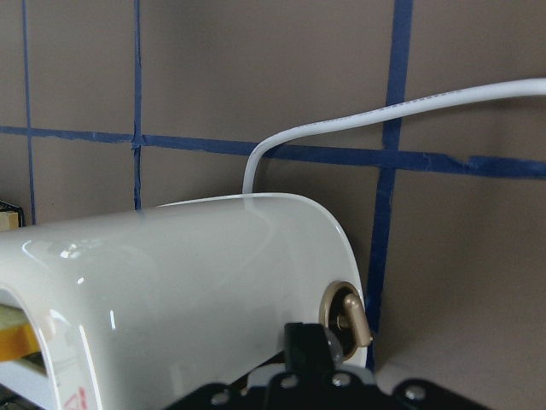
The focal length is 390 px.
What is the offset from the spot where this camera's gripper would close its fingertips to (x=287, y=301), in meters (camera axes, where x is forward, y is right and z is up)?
(0.019, -0.007, 0.015)

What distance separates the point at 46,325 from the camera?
0.430 ft

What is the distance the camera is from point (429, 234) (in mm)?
211

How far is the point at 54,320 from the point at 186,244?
0.053 metres

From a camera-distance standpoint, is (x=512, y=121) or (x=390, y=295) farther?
(x=390, y=295)

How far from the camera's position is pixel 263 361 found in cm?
16.3

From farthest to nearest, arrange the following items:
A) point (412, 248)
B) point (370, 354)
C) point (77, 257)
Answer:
1. point (370, 354)
2. point (412, 248)
3. point (77, 257)

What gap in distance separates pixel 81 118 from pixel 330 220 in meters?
0.331

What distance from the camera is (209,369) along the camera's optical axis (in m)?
0.147

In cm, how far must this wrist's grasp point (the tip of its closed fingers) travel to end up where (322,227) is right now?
7.4

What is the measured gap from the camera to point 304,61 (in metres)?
0.248

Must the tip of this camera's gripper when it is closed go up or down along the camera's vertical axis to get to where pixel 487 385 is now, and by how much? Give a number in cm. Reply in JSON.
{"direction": "down", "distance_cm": 3.4}

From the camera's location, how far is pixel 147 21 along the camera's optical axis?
0.339m

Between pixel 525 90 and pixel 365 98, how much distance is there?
7.9 cm

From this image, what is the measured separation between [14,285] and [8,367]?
0.221 feet

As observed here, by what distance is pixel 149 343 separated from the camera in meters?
0.136

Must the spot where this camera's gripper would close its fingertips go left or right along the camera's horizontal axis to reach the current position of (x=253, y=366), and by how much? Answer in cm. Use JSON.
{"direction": "left", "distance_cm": 2.1}

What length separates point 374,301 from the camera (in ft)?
0.771

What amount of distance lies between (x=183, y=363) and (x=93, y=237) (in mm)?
59

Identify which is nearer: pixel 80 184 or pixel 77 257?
pixel 77 257

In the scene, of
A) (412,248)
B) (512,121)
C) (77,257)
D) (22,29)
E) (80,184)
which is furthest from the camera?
(22,29)

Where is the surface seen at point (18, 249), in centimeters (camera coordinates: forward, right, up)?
(14.5, -9.6, -1.8)

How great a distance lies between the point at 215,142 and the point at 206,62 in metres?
0.060

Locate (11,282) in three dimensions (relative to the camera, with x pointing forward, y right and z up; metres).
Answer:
(0.138, -0.094, -0.028)

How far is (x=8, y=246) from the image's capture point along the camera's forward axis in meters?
0.147

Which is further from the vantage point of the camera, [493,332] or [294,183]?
[294,183]

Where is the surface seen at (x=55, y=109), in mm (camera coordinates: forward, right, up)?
(460, -260, 108)
